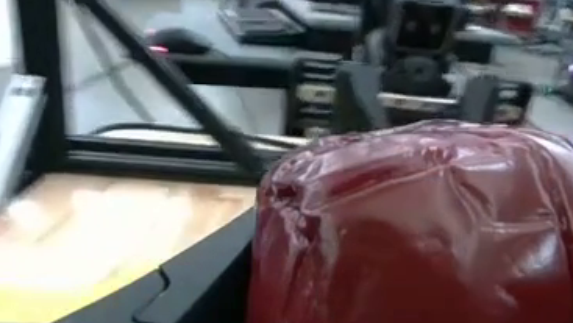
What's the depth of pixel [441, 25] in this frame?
Approx. 35.3 centimeters.

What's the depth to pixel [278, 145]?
Approx. 69.8 centimeters.

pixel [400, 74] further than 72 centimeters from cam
No.

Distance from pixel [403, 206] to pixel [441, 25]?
Approx. 32.1 centimeters.

